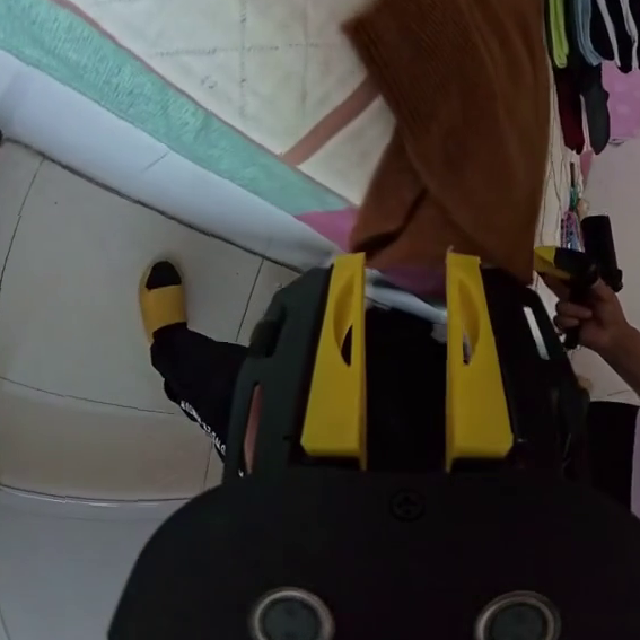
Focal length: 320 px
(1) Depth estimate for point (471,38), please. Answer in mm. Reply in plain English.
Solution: It's about 167 mm away.
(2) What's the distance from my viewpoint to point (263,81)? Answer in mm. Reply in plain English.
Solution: I'd estimate 152 mm.
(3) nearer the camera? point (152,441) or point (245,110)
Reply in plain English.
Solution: Closer: point (245,110)
